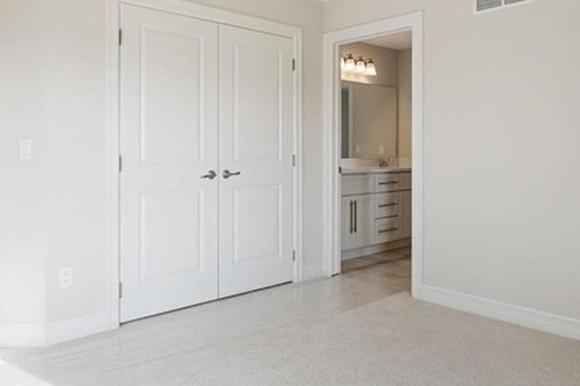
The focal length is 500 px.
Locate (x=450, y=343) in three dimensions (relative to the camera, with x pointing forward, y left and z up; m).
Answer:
(2.89, -0.89, -0.83)

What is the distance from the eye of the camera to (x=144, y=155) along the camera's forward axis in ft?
10.2

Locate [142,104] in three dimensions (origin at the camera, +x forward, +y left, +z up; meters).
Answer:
(3.06, 0.93, 0.56)

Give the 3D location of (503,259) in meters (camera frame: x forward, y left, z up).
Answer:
(3.29, -1.35, -0.41)

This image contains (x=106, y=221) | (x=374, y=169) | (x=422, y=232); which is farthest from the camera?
(x=374, y=169)

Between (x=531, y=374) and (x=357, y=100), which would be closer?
(x=531, y=374)

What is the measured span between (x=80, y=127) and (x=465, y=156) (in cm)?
248

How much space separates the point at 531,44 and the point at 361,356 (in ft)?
6.89

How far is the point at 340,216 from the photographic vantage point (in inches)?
181

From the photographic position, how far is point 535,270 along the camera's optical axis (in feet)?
10.3

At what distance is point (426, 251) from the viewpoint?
3683mm

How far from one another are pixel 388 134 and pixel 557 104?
9.99 feet

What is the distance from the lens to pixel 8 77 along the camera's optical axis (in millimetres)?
2556

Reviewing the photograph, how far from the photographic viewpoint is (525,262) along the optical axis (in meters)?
3.20

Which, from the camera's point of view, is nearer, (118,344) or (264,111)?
(118,344)

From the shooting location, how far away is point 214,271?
11.7 feet

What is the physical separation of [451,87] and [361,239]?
2.05 meters

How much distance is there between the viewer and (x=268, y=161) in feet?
12.7

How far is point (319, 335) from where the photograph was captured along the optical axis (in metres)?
2.97

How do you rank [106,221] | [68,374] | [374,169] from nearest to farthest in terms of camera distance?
[68,374] < [106,221] < [374,169]

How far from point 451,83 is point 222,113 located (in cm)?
161

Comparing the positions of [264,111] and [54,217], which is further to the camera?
[264,111]

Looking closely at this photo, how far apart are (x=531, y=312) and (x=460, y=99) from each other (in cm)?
141
